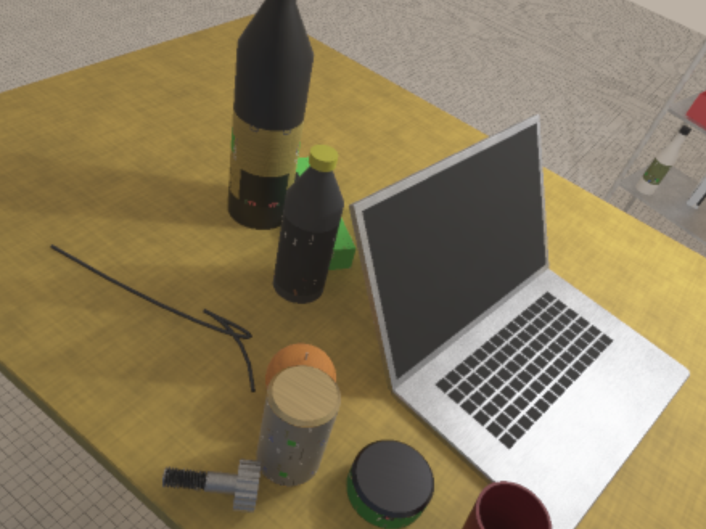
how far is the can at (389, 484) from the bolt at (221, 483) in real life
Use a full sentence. A straight line from the bolt at (221, 483) to the can at (389, 484) would be 0.162 m long.
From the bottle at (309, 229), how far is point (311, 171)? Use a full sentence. Going straight from the bottle at (309, 229) to point (311, 171) covers 0.063 m.
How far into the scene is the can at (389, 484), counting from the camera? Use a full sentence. The range from the camera to the can at (389, 484) is 0.568 m.
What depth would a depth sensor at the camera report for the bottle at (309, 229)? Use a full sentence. The bottle at (309, 229) has a depth from the camera of 0.682 m.
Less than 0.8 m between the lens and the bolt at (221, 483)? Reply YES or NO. YES
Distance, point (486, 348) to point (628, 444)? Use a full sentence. Taking depth into account, point (486, 348) and point (628, 444) are 0.198 m apart.
